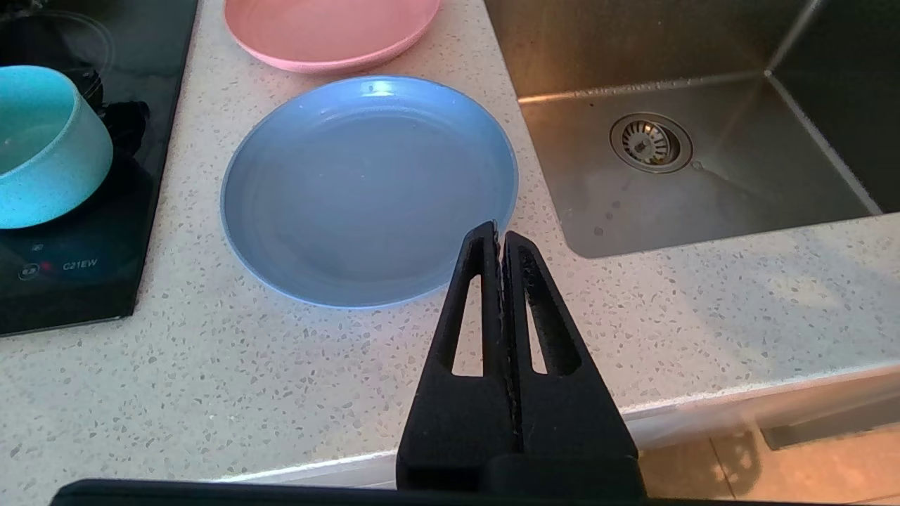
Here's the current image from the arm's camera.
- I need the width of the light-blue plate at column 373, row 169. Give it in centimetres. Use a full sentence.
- The breadth of the light-blue plate at column 373, row 169 is about 18.9 cm.
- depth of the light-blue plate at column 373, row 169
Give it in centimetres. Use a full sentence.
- The range from the camera to the light-blue plate at column 373, row 169 is 33.5 cm.
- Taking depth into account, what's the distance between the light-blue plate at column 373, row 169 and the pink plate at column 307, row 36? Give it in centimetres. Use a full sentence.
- The light-blue plate at column 373, row 169 and the pink plate at column 307, row 36 sit about 17.5 cm from each other.
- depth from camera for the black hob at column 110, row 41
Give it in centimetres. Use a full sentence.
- The black hob at column 110, row 41 has a depth from the camera of 42.0 cm.
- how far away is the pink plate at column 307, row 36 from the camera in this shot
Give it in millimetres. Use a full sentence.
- The estimated depth of the pink plate at column 307, row 36 from the camera is 413 mm.
